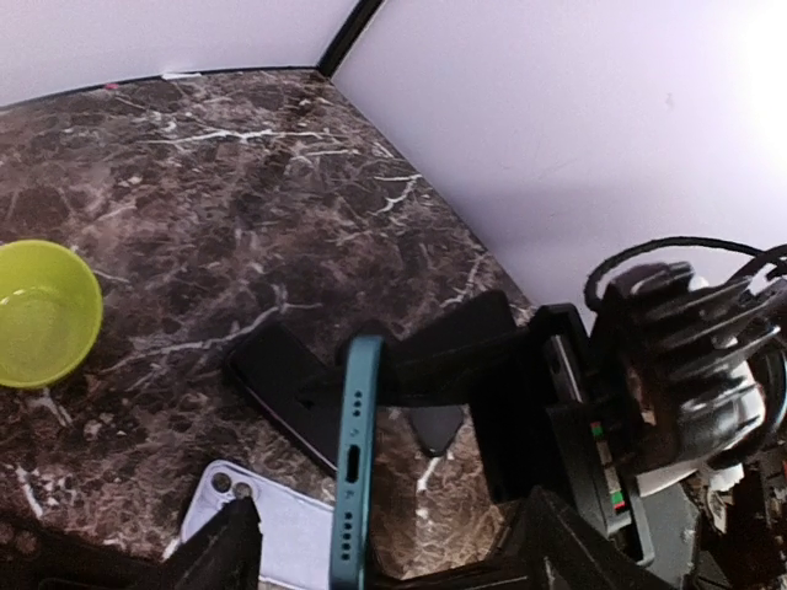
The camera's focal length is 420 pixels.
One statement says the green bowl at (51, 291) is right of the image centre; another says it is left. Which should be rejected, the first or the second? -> the first
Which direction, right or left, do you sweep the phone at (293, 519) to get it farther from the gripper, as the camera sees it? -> left
